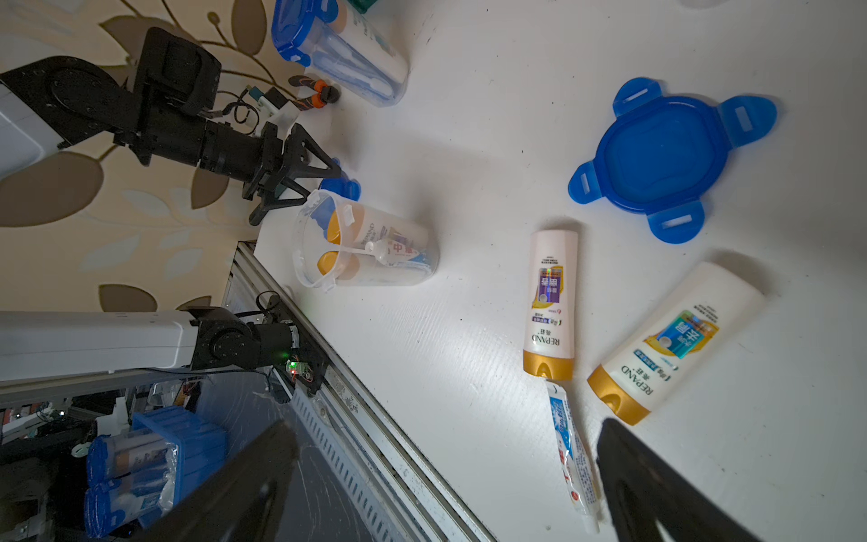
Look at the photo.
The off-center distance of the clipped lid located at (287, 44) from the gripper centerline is 16 cm to the left.
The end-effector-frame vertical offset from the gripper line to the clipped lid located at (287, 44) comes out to 14 cm up.
